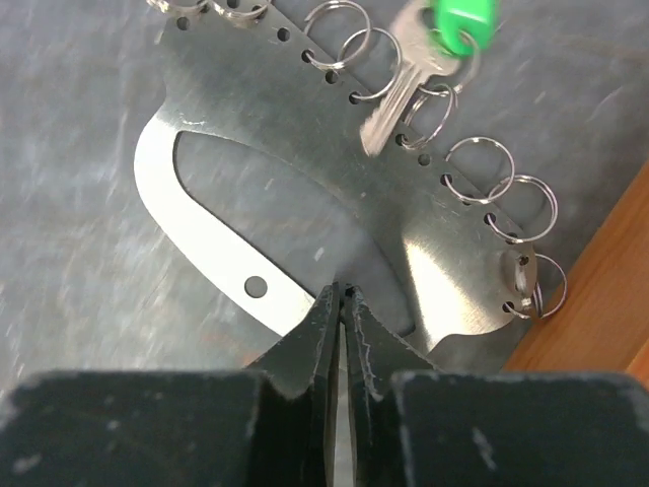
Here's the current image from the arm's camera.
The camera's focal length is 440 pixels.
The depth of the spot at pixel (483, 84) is 5.7 inches.
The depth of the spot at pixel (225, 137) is 5.9 inches.
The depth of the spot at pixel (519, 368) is 5.9 inches.
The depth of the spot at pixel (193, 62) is 5.8 inches.
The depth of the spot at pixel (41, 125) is 5.9 inches.
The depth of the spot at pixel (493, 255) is 6.0 inches.
